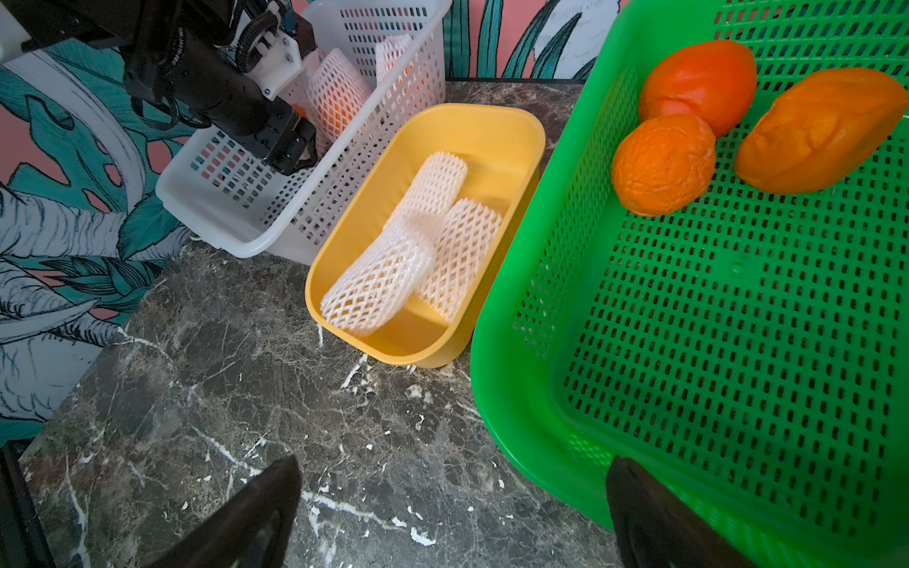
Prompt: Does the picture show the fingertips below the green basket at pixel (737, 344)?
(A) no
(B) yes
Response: (B)

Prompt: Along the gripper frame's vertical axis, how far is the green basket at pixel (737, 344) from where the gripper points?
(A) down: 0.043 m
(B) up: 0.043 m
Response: (A)

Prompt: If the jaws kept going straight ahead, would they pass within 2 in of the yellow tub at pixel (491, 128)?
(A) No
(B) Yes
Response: (A)

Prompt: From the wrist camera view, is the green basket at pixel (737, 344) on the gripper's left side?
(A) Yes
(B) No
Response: (B)

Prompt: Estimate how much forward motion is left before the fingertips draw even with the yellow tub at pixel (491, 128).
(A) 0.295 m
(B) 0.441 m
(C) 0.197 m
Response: (A)

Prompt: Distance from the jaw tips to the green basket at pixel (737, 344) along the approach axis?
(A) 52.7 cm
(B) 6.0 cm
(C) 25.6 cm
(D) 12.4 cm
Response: (D)

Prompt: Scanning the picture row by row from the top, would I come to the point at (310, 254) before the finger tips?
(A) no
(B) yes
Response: (B)

